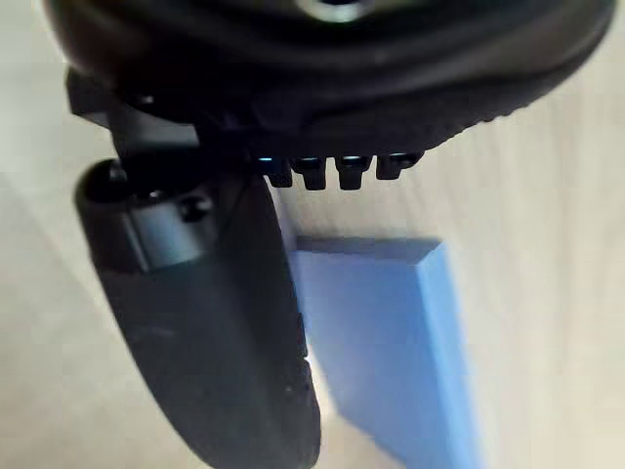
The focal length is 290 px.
Camera distance of the surface at column 407, row 341?
A: 26.3 cm
B: 44.8 cm
A: 26.3 cm

Which object, the surface at column 426, row 97 or the surface at column 471, row 207, has more distance to the camera?
A: the surface at column 471, row 207
B: the surface at column 426, row 97
A: the surface at column 471, row 207

Quick one: depth of the surface at column 233, row 420?
A: 12.1 cm
B: 6.8 cm
B: 6.8 cm

what's the real distance the surface at column 395, row 295 to the surface at column 233, row 420
A: 20.4 cm
B: 39.0 cm
C: 10.6 cm
D: 5.6 cm
A: 20.4 cm

Camera-to-surface at column 431, row 357 range?
A: 11.6 cm
B: 24.4 cm
B: 24.4 cm

distance from camera to the surface at column 159, row 254?
A: 9.6 cm
B: 5.1 cm
B: 5.1 cm

What's the depth to the surface at column 395, row 295?
A: 14.5 cm
B: 25.3 cm
C: 8.4 cm
B: 25.3 cm

